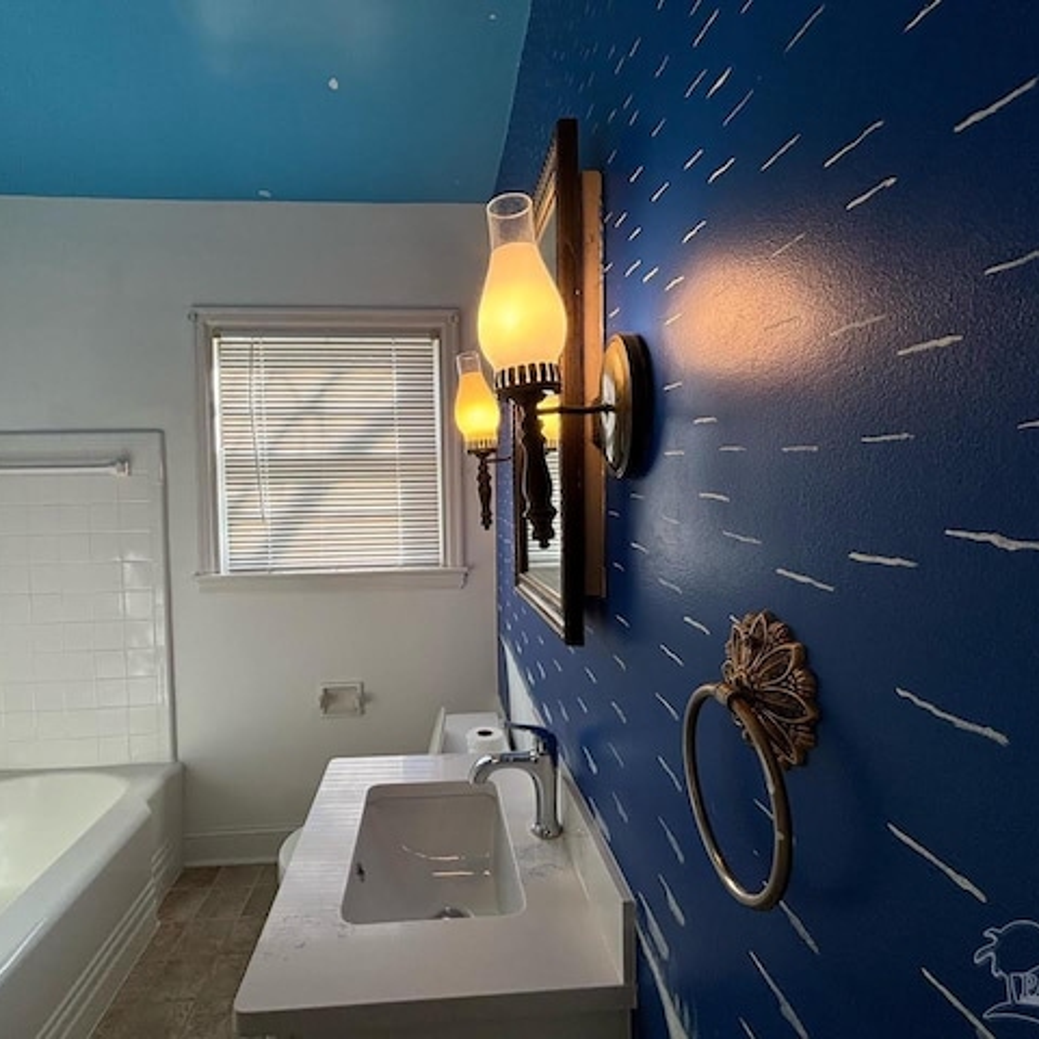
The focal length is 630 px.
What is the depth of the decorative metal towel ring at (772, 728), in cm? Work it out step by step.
Endpoints: (770, 611), (721, 884)
Physical span ≈ 19.7 cm
Span in pixels = √((770 − 721)² + (884 − 611)²) = 277 px
Depth = focal length × physical span ÷ span in pixels = 630 × 19.7 ÷ 277 = 44.8 cm
